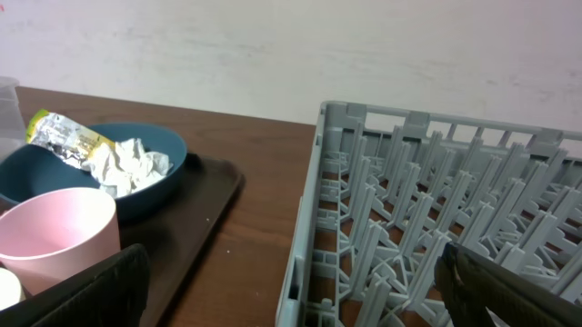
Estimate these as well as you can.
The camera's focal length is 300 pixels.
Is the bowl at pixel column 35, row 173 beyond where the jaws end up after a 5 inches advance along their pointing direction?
yes
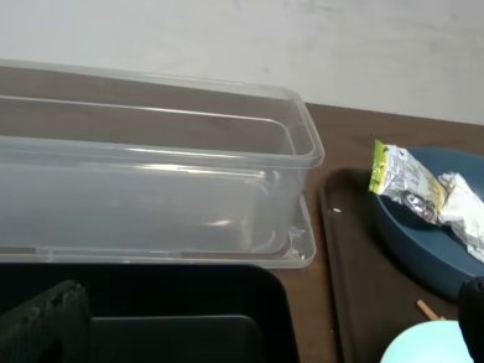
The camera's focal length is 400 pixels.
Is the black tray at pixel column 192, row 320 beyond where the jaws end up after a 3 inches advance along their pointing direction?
yes
